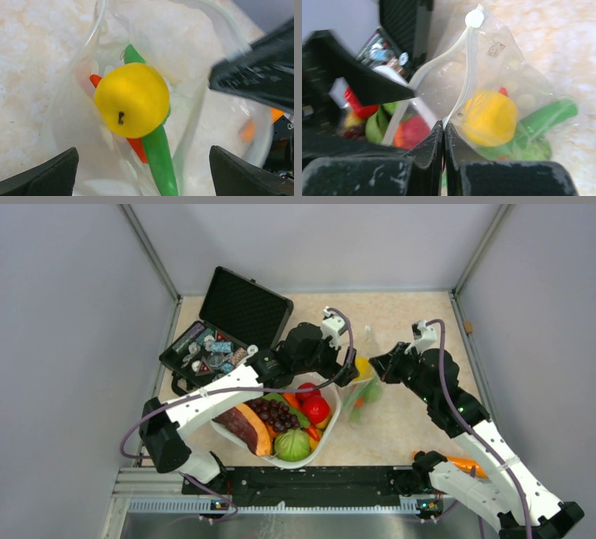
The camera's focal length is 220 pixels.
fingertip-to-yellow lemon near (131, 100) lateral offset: left by 1.2 centimetres
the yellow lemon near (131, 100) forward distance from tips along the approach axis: 6.3 centimetres
